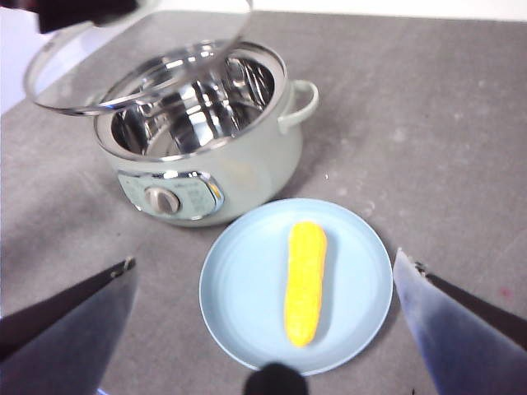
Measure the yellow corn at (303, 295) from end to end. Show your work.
Real span ≈ 12.7 cm
Edge pixels: (300, 346), (309, 222)
Span in pixels = √((309 - 300)² + (346 - 222)²) = 124 px
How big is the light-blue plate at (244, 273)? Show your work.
Real span ≈ 19.8 cm
Edge pixels: (201, 273), (390, 297)
Span in pixels = √((390 - 201)² + (297 - 273)²) = 191 px
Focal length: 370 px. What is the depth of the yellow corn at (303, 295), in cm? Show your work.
Distance from the camera = focal length · real span / span in pixels = 370 · 12.7 / 124 = 37.9 cm
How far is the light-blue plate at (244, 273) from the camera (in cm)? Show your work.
Distance from the camera = focal length · real span / span in pixels = 370 · 19.8 / 191 = 38.4 cm
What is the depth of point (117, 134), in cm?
45.2
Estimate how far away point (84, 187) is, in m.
0.57
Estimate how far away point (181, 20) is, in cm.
91.7
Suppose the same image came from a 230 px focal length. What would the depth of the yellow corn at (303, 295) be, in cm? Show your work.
Distance from the camera = focal length · real span / span in pixels = 230 · 12.7 / 124 = 23.6 cm
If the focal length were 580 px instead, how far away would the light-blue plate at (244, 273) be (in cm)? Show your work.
Distance from the camera = focal length · real span / span in pixels = 580 · 19.8 / 191 = 60.1 cm
